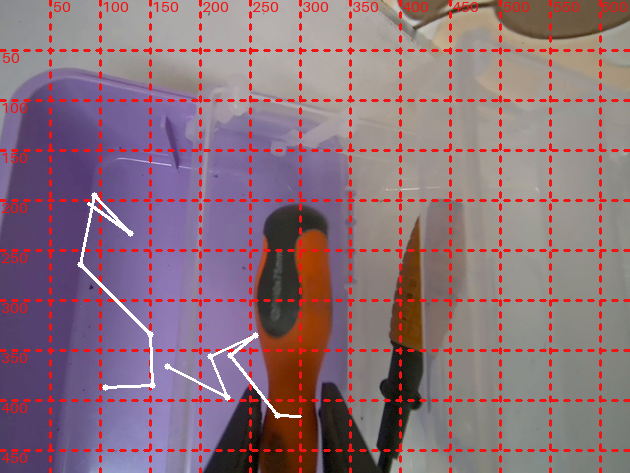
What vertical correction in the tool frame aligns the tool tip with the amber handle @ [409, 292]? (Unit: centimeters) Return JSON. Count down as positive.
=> {"down_cm": -1.4}
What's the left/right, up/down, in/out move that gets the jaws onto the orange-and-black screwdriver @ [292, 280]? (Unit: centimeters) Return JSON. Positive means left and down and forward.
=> {"left_cm": -0.2, "down_cm": -3.9, "forward_cm": 1.0}
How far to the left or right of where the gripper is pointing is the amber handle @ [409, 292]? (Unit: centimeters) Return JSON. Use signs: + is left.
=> {"left_cm": -5.4}
